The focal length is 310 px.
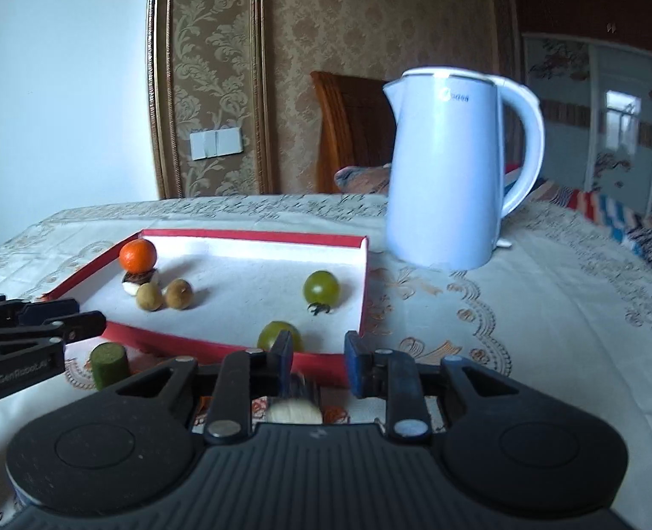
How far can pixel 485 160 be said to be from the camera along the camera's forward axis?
0.317 m

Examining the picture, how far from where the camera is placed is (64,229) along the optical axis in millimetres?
540

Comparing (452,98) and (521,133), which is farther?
(521,133)

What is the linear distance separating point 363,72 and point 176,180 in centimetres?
97.9

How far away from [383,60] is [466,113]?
1348mm

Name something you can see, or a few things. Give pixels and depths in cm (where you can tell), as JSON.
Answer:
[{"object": "stub", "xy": [295, 410]}, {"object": "tablecloth", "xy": [519, 314], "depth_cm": 27.3}]

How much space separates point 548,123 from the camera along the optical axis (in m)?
2.550

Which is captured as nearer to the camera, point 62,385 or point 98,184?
point 62,385

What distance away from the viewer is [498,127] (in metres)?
0.313

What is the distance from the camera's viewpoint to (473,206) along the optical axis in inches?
13.26

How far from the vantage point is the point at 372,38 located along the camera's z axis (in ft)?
4.089

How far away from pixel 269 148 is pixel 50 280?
0.915 metres

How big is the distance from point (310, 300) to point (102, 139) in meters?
0.956

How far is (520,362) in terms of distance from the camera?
0.217 m

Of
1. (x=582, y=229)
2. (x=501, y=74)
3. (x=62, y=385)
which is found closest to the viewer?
(x=62, y=385)

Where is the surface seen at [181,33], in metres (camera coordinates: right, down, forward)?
(-0.458, -0.738, 0.739)

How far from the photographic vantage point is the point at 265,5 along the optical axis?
88.0 centimetres

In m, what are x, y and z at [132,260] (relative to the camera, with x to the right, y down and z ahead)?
(-0.205, -0.004, 0.293)
